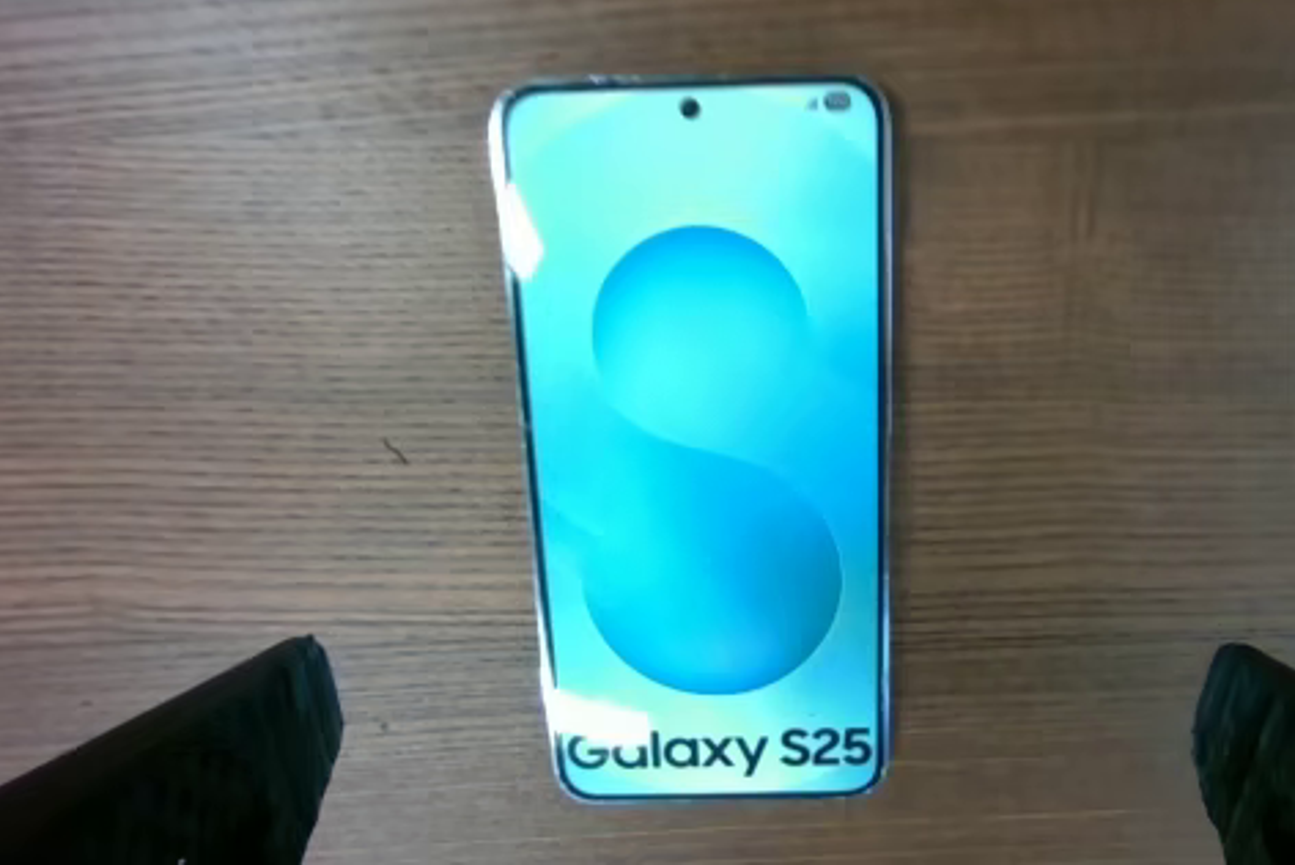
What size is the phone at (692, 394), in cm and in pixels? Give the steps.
Actual size ≈ 14.3 cm
Endpoints: (689, 82), (698, 796)
Size in the image = sqrt((698 - 689)^2 + (796 - 82)^2) = 714 px
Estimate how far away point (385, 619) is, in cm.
18.5
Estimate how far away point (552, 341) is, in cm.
16.5
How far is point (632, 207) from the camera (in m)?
0.16
